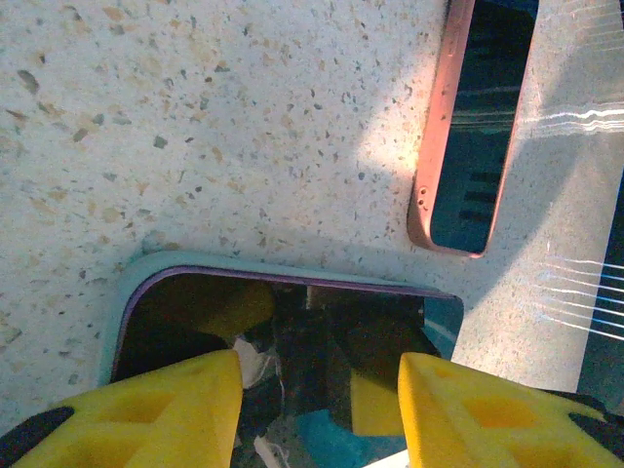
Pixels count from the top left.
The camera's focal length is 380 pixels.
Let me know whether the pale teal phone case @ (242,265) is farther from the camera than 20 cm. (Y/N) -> N
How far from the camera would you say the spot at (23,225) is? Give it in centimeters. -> Close to 7.1 cm.
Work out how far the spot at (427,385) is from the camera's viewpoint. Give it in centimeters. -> The camera is 7.1 cm from the spot at (427,385).
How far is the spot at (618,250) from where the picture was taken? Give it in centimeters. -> It's about 60.9 cm away.
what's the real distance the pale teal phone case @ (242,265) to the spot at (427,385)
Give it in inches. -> approx 2.1 in
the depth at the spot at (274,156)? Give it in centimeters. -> I'd estimate 11.0 cm.
